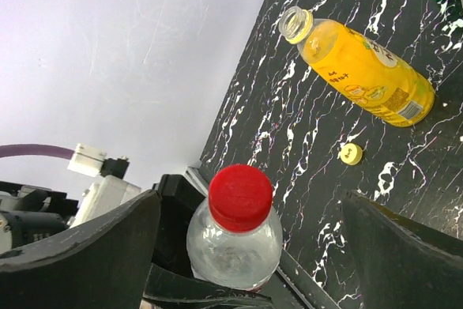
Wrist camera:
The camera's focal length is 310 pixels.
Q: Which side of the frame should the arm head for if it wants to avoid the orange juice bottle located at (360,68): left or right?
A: Left
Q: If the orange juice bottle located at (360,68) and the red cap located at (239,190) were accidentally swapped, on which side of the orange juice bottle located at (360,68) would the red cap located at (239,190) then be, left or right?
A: Right
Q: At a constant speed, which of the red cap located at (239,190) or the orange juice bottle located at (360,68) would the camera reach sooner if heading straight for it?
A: The red cap
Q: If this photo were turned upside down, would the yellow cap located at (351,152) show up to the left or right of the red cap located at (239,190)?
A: Left
